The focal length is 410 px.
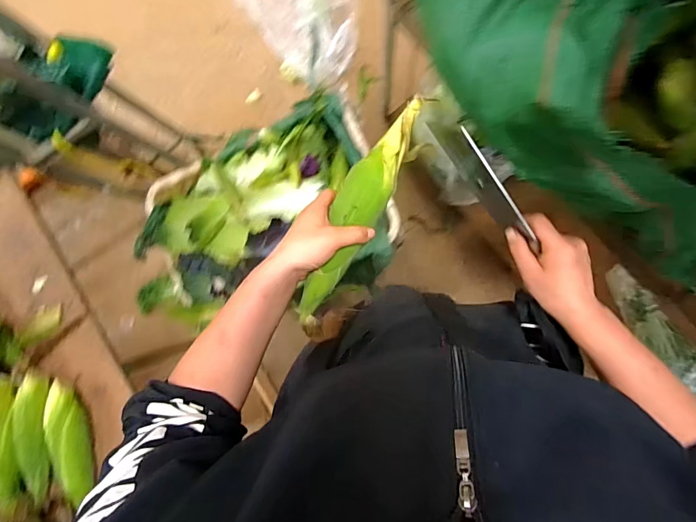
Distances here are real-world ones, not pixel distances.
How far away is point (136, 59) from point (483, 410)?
1.717 metres

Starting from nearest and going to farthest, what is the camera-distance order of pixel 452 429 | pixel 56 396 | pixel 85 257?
pixel 452 429, pixel 56 396, pixel 85 257

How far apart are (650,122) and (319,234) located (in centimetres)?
53.8

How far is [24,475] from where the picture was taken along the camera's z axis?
2.355 feet

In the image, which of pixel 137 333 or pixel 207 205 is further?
pixel 137 333

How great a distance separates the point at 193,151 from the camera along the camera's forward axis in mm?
1348

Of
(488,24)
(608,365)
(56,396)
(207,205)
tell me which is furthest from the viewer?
(207,205)

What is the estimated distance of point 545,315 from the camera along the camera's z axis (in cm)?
49.9

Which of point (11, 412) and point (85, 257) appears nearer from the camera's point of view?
point (11, 412)

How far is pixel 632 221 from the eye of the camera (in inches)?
25.10

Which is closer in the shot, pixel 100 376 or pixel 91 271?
pixel 100 376

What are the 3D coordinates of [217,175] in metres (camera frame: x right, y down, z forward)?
(-0.378, -0.248, 1.149)

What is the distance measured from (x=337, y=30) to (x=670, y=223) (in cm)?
120.9

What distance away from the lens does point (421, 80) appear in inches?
46.80

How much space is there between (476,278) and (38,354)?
122.4cm

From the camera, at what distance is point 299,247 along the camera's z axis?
1.563ft

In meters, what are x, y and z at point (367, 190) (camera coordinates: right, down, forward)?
(0.023, -0.090, 0.516)

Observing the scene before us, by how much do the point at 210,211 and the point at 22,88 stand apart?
0.520 metres

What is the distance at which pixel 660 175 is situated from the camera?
579 millimetres

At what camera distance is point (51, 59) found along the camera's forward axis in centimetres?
74.8

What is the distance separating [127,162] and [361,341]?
3.703 feet

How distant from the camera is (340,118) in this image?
3.744 ft

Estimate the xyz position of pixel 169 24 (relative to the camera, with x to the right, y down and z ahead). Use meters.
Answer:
(-0.684, -0.905, 1.501)
